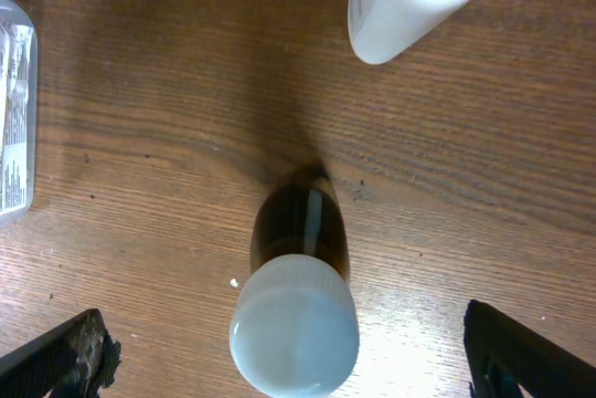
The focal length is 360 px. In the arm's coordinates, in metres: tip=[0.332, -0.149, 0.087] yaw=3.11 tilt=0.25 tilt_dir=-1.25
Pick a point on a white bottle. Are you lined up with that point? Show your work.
White bottle: at (387, 22)
Where the gripper would land: (269, 329)
Error right in the image ≈ 0.031 m
Error up in the image ≈ 0.083 m
Image right, in the arm's axes = (cos(yaw), sin(yaw)) = (cos(3.11), sin(3.11)) = (-1.000, 0.032)
Image up, in the arm's axes = (-sin(yaw), cos(yaw)) = (-0.032, -1.000)
Move = error right · image right + error up · image up = 0.031 · (-1.000, 0.032) + 0.083 · (-0.032, -1.000) = (-0.034, -0.082) m
Target = tip + move = (0.332, -0.149) + (-0.034, -0.082) = (0.298, -0.231) m
Length of the move = √((-0.034)² + (-0.082)²) = 0.089 m
Lined up (within 0.02 m)? 0.089 ≥ 0.02, so no
